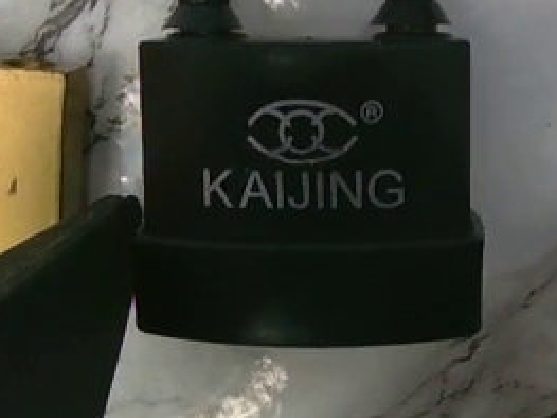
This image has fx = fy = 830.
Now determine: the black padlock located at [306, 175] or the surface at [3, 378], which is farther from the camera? black padlock located at [306, 175]
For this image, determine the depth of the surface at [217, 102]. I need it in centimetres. 13.1
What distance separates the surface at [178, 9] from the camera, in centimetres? 14.1
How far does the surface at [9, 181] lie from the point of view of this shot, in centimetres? 14.9
